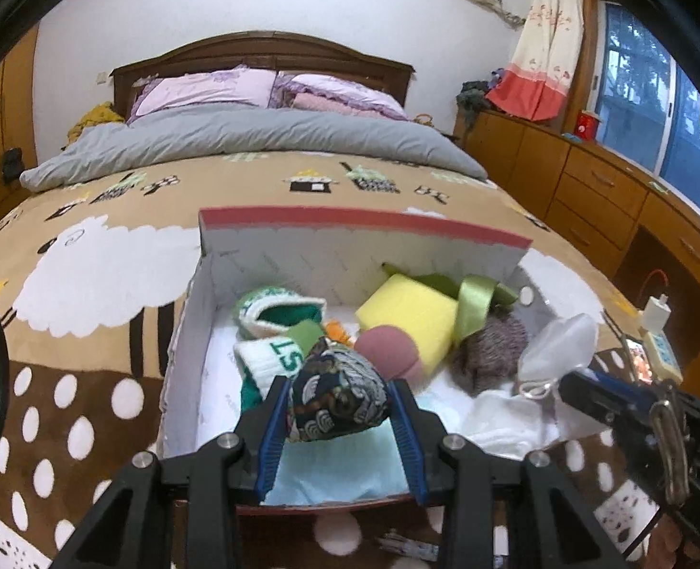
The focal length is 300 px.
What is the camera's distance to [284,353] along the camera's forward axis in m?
0.132

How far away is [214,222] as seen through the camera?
179mm

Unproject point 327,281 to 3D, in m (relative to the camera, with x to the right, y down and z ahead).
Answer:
(-0.018, -0.003, 0.235)

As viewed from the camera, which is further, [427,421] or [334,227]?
[334,227]

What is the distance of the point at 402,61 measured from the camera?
5.486 feet

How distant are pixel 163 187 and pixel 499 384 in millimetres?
638

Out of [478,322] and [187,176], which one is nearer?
[478,322]

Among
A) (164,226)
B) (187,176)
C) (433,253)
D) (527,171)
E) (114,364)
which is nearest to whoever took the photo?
(114,364)

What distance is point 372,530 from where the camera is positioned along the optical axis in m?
0.116

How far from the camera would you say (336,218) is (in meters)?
0.199

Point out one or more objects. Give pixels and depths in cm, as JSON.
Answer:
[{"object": "yellow sponge block", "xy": [409, 312], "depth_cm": 20.4}, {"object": "red-rimmed cardboard box", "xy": [363, 224], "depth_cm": 20.6}, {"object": "pink makeup sponge", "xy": [388, 351], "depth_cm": 15.8}, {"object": "green-and-white knit sock", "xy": [267, 361], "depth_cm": 12.5}, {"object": "dark patterned fabric pouch", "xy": [338, 397], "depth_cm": 9.1}, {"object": "pale blue cloth", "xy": [340, 471], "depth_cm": 13.7}]

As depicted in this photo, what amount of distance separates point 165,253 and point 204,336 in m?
0.163

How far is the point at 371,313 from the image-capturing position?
21.2 centimetres

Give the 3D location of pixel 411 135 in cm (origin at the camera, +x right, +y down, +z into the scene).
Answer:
(20.6, -49.8, 87.5)

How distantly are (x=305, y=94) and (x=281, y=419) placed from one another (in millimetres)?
1493

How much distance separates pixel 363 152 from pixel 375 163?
0.074 metres

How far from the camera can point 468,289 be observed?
0.639ft

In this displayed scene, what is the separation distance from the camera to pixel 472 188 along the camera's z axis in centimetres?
78.5
